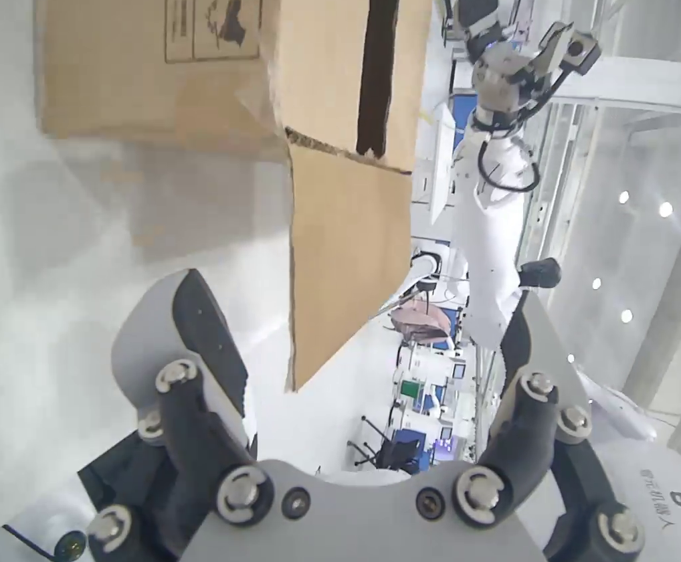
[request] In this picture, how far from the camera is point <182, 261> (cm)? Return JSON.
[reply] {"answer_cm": 29.6}
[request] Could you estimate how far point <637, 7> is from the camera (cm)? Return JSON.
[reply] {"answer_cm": 483.6}
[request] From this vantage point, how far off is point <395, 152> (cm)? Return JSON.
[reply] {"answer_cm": 30.3}
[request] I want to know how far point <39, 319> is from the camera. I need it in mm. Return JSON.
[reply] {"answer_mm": 196}
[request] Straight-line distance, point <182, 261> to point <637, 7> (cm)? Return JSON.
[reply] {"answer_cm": 882.0}
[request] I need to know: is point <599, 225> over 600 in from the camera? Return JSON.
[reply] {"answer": false}
